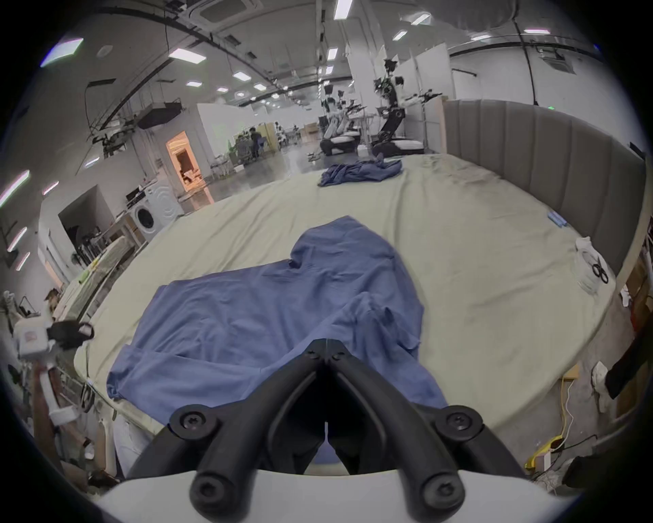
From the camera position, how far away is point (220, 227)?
66.5cm

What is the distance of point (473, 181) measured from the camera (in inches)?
21.86

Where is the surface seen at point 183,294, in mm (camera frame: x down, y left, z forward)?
(77, 343, 380)

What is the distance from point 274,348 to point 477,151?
111.4cm

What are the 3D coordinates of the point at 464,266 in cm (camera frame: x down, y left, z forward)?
(0.7, -24.9, 29.3)

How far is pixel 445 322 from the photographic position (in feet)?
0.750

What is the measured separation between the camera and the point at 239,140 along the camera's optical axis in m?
5.626

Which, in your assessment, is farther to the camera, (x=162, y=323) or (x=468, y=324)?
(x=162, y=323)

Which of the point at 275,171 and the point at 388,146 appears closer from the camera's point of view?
the point at 388,146

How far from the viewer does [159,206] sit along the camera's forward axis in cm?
205.5

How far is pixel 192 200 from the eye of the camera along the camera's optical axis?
14.072 feet

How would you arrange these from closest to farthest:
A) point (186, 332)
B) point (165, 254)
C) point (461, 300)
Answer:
1. point (461, 300)
2. point (186, 332)
3. point (165, 254)

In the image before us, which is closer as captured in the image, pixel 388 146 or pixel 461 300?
pixel 461 300

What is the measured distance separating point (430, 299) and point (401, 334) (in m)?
0.099

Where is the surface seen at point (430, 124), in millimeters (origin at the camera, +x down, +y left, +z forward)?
(-2290, -1736, 2374)

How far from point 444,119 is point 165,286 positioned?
152.4 cm

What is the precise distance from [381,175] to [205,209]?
1001mm

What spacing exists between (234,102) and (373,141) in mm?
6620

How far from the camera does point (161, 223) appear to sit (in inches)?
82.80

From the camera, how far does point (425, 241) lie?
0.366 metres

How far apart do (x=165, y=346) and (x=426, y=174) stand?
975 mm

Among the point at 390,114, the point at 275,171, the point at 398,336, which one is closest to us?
the point at 398,336

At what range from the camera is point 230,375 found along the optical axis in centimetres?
20.2
